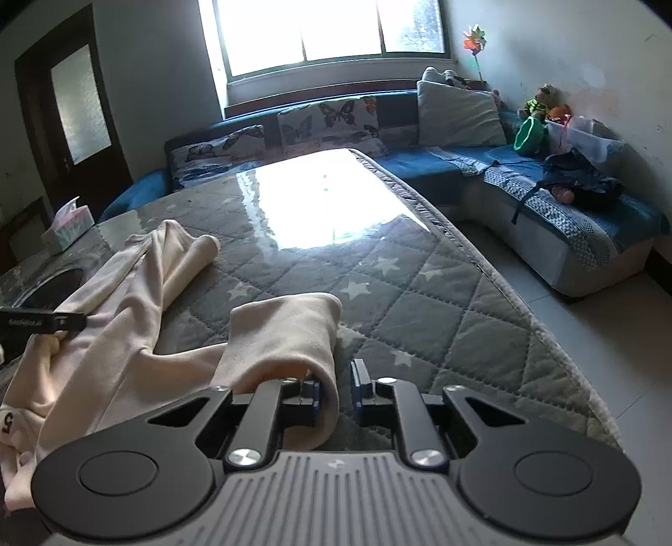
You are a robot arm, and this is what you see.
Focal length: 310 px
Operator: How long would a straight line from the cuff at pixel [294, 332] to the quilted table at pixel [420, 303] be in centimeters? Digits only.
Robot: 10.5
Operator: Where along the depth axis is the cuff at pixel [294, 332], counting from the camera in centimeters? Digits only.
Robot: 14.8
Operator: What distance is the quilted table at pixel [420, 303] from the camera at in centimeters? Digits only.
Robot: 21.5
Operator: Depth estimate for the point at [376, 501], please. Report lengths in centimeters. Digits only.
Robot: 4.4
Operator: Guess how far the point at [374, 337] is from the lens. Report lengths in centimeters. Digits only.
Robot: 19.7
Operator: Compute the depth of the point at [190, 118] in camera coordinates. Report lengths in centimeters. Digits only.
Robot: 167.1
